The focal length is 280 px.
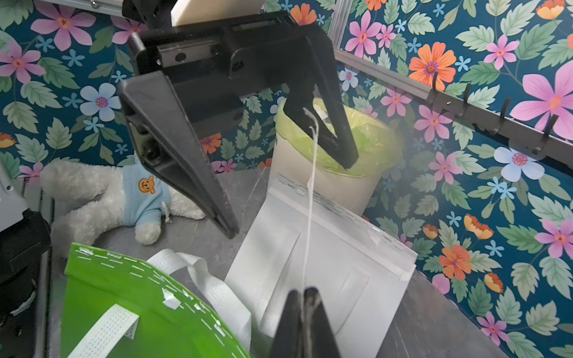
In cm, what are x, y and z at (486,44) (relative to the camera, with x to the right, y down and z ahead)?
(42.5, -26.7, 54.4)

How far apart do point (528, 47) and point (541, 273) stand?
0.406 m

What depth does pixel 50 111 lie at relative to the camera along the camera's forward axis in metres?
0.605

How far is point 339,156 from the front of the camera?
0.593ft

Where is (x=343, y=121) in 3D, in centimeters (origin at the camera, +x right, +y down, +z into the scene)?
(3.7, -3.4, 17.0)

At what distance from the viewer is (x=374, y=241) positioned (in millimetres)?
383

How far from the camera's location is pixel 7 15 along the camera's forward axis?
49.0cm

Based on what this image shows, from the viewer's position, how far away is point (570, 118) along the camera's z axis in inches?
17.99

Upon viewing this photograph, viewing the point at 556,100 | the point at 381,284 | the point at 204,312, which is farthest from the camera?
the point at 556,100

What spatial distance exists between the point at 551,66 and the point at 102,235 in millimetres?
906

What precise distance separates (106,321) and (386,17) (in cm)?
83.3

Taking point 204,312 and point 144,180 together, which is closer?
point 204,312

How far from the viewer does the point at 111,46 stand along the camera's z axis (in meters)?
0.592

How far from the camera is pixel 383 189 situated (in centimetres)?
80.6

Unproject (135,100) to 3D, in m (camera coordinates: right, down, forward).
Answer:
(-0.067, -0.033, 0.121)

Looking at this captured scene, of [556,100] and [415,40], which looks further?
[415,40]

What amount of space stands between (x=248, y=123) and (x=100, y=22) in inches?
17.51

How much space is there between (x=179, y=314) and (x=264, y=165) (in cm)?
75.8

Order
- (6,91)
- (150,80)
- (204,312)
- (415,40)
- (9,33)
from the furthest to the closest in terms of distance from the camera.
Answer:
(415,40), (6,91), (9,33), (204,312), (150,80)

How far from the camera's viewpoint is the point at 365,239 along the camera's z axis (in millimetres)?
387

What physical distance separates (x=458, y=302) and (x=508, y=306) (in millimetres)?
104

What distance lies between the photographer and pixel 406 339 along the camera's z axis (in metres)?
0.566

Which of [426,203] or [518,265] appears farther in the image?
[426,203]
